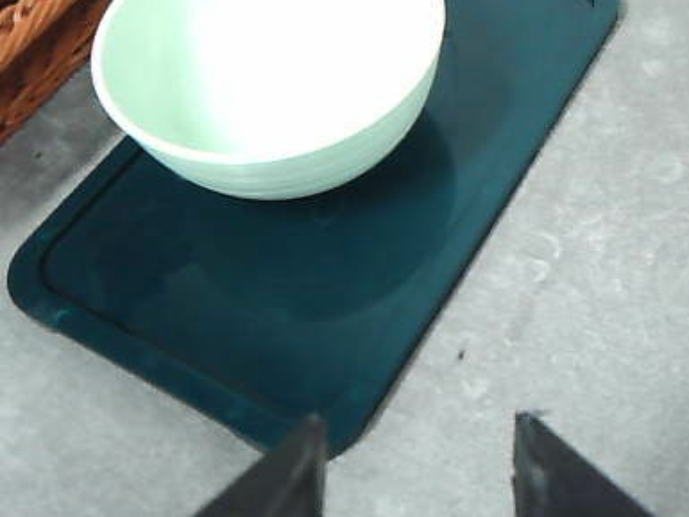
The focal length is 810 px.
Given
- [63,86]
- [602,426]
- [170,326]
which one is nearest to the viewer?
[602,426]

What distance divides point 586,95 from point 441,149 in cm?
7.0

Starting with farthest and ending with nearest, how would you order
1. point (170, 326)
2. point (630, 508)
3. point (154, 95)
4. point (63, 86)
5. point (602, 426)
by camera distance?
point (63, 86), point (154, 95), point (170, 326), point (602, 426), point (630, 508)

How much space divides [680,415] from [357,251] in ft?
0.435

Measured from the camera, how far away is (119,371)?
0.311 meters

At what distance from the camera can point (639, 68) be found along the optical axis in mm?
348

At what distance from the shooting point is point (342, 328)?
0.300 meters

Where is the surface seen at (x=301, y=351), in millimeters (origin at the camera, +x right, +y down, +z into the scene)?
(-16, 34, 298)

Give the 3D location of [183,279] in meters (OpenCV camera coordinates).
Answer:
(-0.063, 0.008, 0.323)

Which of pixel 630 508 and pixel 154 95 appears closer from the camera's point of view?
pixel 630 508

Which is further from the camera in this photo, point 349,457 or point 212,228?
point 212,228

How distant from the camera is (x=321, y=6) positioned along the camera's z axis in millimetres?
353

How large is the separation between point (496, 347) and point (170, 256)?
0.134 m

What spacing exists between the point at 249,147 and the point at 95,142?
0.249ft

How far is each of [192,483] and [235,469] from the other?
0.59 inches

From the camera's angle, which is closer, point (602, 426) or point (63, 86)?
point (602, 426)

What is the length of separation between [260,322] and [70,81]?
0.566ft

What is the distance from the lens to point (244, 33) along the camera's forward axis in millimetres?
359

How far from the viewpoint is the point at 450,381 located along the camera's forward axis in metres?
0.286

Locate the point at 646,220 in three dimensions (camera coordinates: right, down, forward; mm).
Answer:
(118, -15, 308)

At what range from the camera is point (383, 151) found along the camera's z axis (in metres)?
0.301

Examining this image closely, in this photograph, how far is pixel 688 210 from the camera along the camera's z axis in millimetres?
307

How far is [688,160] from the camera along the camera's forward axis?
319 millimetres
